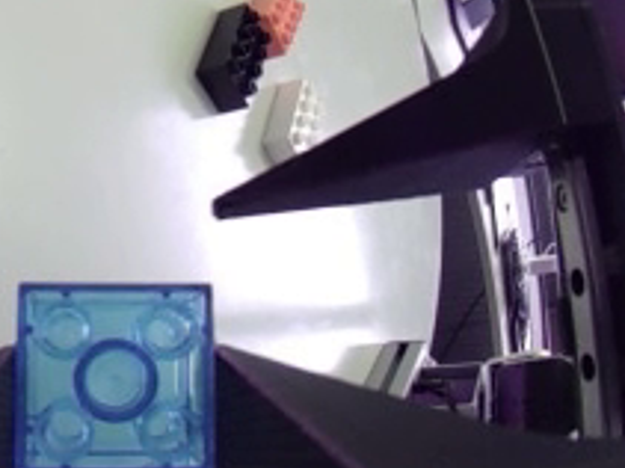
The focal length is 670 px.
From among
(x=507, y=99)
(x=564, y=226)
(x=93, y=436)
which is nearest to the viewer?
(x=93, y=436)

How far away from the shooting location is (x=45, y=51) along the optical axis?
245 millimetres

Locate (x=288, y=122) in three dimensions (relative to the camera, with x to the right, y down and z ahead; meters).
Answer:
(-0.014, -0.070, 0.423)

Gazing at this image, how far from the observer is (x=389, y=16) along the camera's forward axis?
81.8 cm

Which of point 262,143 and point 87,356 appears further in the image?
point 262,143

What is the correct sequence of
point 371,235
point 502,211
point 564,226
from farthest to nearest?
point 502,211
point 371,235
point 564,226

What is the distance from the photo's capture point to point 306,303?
0.46 meters

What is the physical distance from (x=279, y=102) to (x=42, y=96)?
0.715 ft

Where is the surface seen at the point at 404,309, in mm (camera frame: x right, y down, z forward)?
(98, 78, 696)

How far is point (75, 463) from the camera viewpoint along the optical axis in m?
0.09

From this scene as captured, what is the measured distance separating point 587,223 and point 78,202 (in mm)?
190

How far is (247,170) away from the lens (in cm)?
39.5

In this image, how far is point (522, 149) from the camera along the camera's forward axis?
153mm

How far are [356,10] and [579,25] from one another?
570 millimetres

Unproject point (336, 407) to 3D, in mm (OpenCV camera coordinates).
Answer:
(3, 20, 76)

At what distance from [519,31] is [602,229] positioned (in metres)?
0.05

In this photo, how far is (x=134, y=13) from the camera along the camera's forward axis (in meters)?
0.30

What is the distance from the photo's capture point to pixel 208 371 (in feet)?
0.34

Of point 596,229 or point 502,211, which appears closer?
point 596,229

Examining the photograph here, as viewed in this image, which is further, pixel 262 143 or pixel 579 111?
pixel 262 143

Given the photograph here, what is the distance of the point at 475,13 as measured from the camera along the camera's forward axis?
4.987 ft

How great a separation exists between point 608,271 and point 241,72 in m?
0.25

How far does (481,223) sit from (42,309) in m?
1.34
